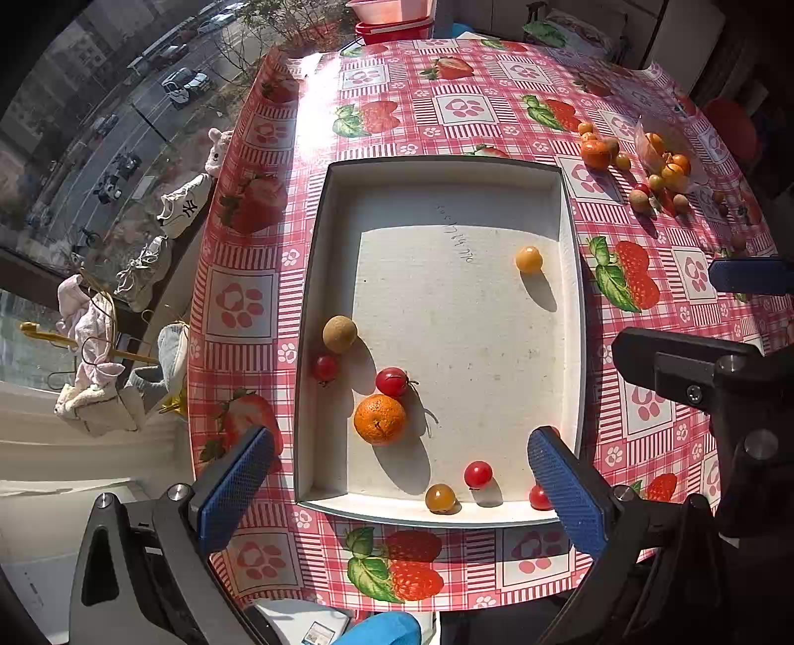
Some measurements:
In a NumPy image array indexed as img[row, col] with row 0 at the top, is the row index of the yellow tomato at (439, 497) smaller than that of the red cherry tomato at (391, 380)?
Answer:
no
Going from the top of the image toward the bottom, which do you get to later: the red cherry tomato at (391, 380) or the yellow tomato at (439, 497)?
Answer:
the yellow tomato
